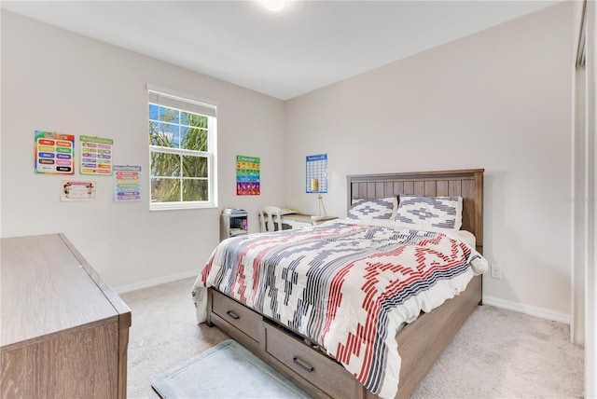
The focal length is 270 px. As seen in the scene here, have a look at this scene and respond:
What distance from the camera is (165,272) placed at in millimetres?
3203

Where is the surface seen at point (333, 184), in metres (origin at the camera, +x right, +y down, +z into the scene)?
(0.49, -0.22, 3.87)

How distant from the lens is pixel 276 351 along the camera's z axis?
5.13ft

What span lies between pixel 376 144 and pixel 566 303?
226 centimetres

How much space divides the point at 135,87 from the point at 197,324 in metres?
2.54

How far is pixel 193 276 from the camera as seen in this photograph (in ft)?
11.2

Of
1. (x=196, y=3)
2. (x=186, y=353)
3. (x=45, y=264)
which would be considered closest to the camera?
(x=45, y=264)

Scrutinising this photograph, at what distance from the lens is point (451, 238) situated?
2162 millimetres

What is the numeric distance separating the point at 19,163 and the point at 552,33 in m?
4.60

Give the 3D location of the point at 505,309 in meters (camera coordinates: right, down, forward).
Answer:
(1.86, 0.99, 2.46)

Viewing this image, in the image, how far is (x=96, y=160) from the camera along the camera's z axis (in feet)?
8.91

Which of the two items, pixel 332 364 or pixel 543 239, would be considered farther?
pixel 543 239

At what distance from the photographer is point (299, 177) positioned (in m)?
4.33

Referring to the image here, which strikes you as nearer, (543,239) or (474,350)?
(474,350)

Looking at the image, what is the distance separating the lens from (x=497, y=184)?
2.53 metres

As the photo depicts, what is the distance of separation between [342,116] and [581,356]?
3153 millimetres

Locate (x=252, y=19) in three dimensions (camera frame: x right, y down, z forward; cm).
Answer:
(-40, -158, 239)

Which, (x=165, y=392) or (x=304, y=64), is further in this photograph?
(x=304, y=64)

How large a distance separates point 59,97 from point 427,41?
3571 millimetres

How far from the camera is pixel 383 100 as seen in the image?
3.30m

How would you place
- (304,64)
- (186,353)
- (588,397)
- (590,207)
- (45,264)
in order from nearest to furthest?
(45,264), (588,397), (590,207), (186,353), (304,64)

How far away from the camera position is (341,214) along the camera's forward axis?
3.78 metres

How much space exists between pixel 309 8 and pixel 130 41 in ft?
6.04
